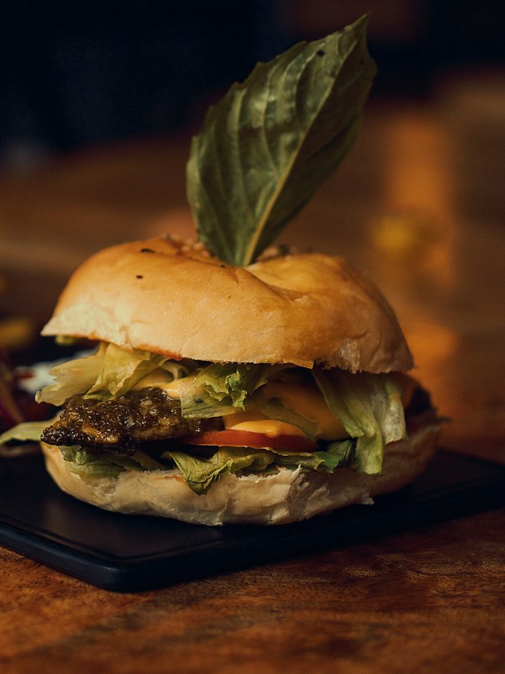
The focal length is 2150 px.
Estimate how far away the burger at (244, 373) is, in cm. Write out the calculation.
Opposite edges: (42, 436), (439, 436)
Physical size ≈ 10.3 cm
Size in the image = 439 − 42 = 397 px
Distance = focal length × physical size / size in the image = 2150 × 10.3 / 397 = 55.8 cm
